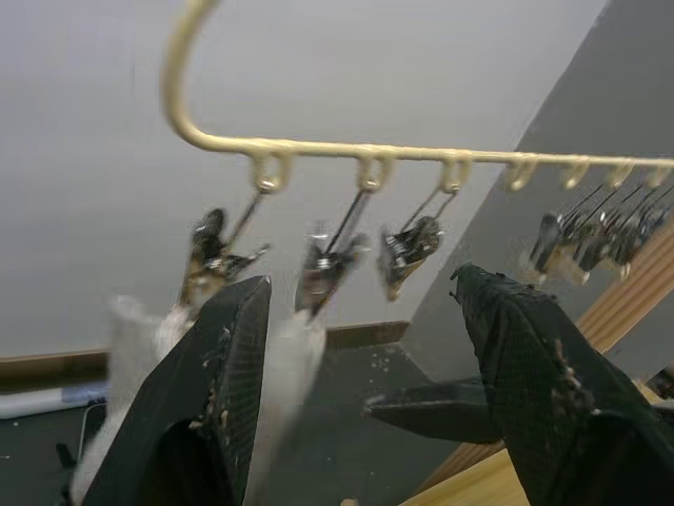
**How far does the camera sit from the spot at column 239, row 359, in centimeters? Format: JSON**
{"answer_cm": 7.3}

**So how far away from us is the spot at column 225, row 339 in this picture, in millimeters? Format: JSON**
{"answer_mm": 72}

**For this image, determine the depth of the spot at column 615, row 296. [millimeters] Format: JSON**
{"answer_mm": 454}

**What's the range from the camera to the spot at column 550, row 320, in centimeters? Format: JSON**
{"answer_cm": 7.3}

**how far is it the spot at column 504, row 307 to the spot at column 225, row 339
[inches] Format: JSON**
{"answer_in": 2.1}

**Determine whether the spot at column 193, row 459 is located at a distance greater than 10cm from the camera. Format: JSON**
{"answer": false}

